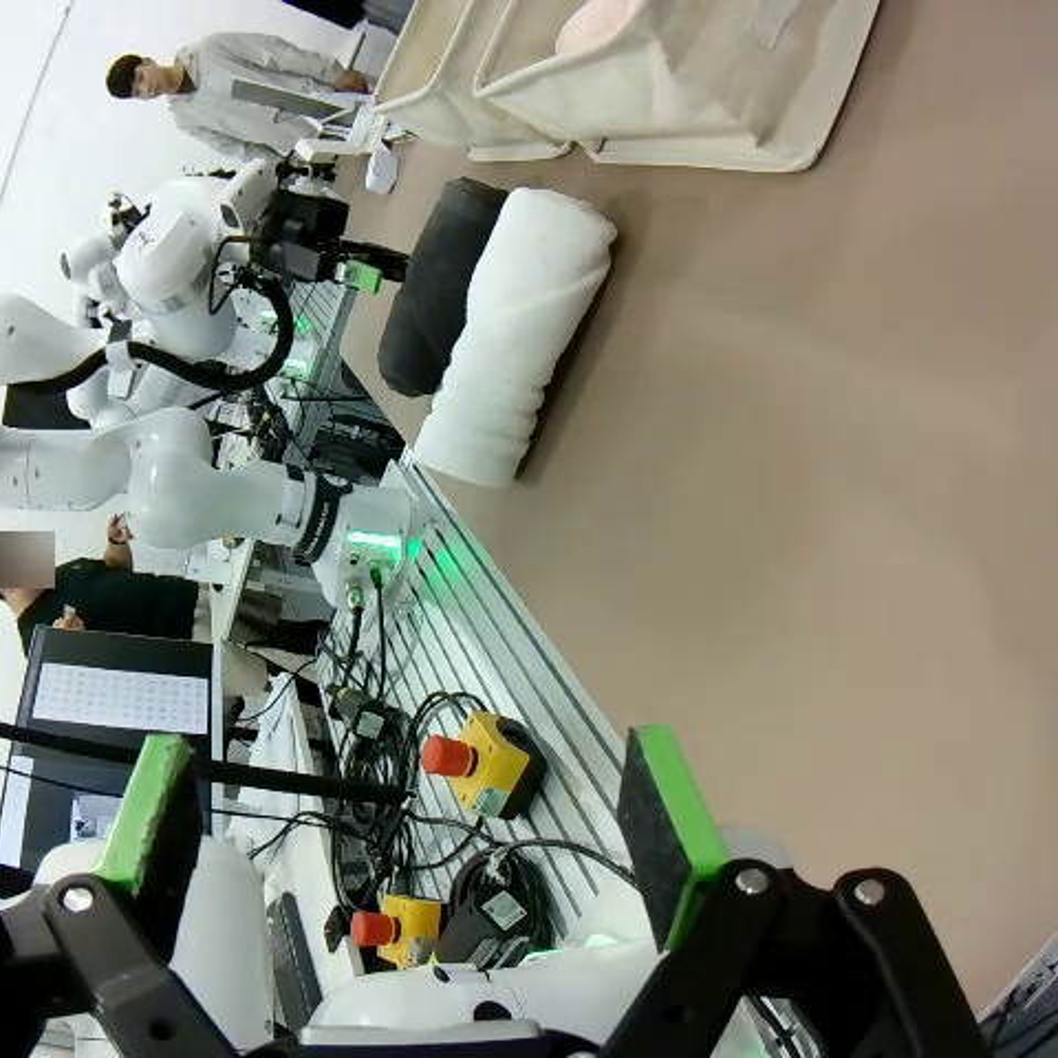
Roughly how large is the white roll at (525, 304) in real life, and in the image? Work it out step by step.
True size ~ 21.5 cm
Edges: (451, 474), (572, 199)
Apparent size = sqrt((572 - 451)**2 + (474 - 199)**2) = 300 px
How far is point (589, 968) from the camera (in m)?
0.455
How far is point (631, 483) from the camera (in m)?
0.464
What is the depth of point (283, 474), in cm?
111.8
